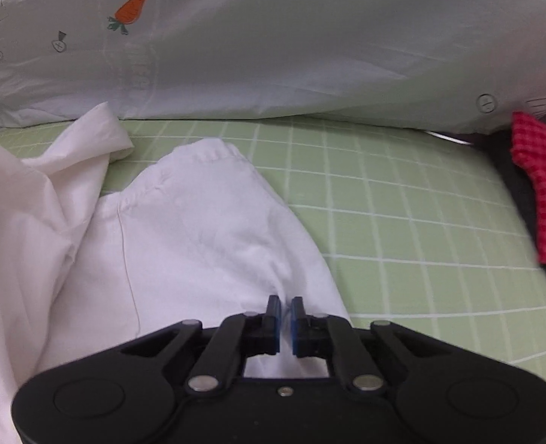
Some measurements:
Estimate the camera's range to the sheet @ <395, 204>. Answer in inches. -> The camera is 9.2 inches from the sheet @ <395, 204>.
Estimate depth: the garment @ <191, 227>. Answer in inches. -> That's 6.8 inches.
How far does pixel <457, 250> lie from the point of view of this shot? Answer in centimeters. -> That's 20.2 centimeters.
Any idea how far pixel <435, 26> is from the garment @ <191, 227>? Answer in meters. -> I get 0.289 meters.
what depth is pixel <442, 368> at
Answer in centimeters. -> Close to 5.1 centimeters.
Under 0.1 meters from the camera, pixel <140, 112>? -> No.
